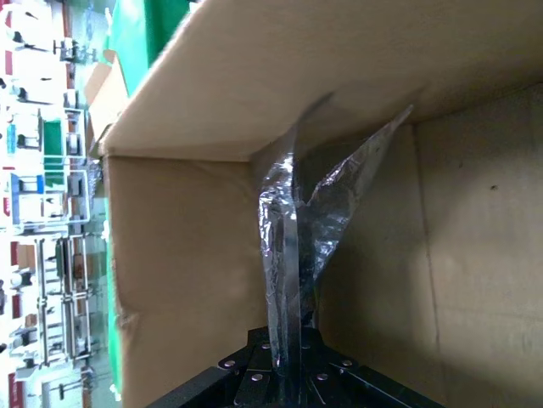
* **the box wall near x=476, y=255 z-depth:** 7 inches
